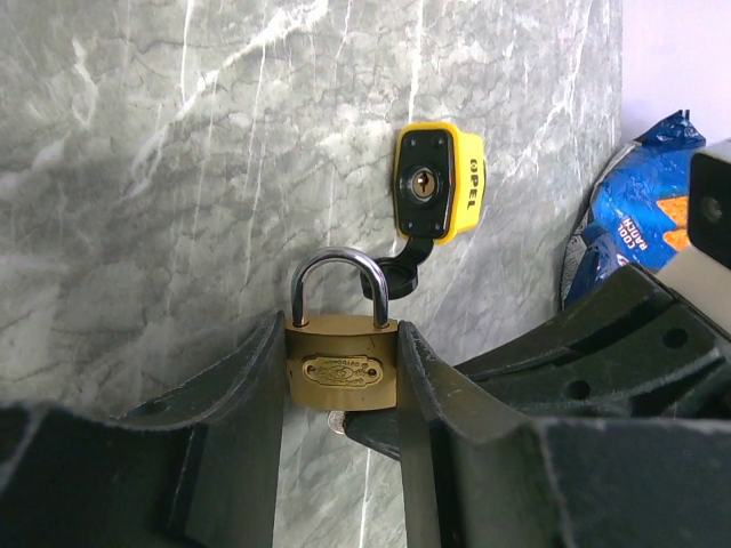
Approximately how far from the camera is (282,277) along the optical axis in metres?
0.154

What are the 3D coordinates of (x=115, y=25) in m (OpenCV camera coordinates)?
(-0.062, -0.063, 0.110)

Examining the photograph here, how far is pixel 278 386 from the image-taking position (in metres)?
0.117

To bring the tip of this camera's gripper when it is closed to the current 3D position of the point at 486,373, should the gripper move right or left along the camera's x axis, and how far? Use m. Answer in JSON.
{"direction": "right", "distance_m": 0.050}

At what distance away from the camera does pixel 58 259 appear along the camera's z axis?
0.104 meters

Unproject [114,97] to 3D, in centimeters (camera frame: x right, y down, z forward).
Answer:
(-6.2, -4.5, 11.1)

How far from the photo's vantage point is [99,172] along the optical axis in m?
0.110

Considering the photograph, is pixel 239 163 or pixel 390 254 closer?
pixel 239 163

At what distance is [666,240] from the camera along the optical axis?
0.428 metres

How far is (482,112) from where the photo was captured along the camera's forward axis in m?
0.253

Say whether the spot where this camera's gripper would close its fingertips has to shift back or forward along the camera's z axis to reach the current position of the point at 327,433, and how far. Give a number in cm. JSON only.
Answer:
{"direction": "forward", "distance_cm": 2.7}

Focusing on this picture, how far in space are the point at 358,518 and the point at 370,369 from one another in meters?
0.093

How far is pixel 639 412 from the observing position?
0.145 meters

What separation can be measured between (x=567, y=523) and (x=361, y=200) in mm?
159

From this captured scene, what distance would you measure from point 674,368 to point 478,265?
0.134 metres

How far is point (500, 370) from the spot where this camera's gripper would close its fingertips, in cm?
5.9

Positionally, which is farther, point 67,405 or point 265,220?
point 265,220

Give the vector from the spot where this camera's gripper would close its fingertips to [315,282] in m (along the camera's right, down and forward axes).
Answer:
(-0.012, -0.016, 0.017)

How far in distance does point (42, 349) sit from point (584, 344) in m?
0.164

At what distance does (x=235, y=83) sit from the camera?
13.6 centimetres

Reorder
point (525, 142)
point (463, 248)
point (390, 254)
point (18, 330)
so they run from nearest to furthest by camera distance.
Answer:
point (18, 330) → point (390, 254) → point (463, 248) → point (525, 142)

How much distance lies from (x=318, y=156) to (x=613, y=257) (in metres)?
0.277

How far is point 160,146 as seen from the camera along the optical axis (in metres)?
0.120

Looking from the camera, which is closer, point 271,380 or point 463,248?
point 271,380

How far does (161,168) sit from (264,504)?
9.0cm

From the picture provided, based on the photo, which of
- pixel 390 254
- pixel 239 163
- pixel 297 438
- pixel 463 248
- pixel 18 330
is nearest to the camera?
pixel 18 330

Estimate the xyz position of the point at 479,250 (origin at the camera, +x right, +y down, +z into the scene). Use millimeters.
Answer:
(67, -15, 261)
